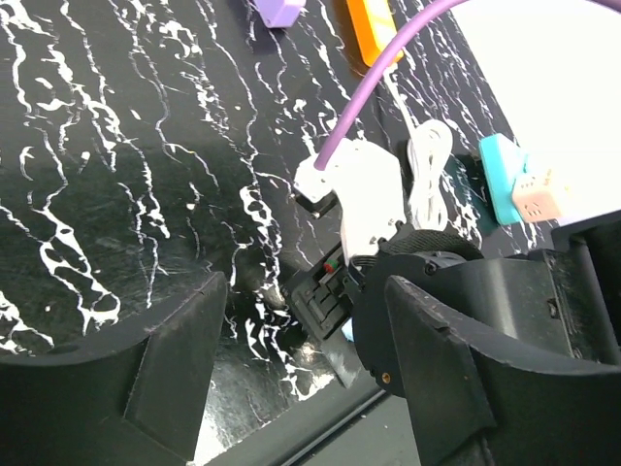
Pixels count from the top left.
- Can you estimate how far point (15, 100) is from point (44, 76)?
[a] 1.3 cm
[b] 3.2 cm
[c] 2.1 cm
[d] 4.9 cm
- b
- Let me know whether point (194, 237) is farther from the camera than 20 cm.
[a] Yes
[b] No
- a
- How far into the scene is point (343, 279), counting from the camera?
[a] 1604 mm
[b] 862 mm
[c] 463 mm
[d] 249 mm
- d
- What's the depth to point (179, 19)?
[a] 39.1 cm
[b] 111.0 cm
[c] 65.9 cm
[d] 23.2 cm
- a
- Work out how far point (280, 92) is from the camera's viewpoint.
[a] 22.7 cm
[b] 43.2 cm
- b
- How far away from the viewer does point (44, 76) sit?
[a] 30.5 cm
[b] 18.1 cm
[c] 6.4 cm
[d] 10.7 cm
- a
